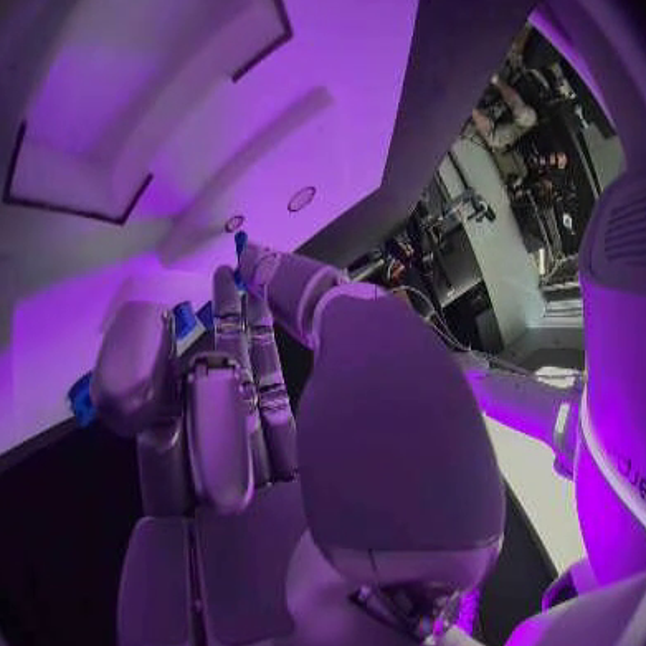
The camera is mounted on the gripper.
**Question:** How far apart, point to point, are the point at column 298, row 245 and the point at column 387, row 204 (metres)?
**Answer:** Around 0.172 m, point to point.

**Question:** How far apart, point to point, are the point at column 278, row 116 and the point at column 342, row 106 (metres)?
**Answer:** Around 0.040 m, point to point.

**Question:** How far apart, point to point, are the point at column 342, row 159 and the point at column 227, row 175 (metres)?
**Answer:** Around 0.090 m, point to point.

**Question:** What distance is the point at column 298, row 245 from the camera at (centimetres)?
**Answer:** It's roughly 24.8 cm from the lens.

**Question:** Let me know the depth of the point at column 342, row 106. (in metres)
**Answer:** The camera is 0.099 m from the point at column 342, row 106.

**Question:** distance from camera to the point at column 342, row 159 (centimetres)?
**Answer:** Estimated at 14.6 cm.

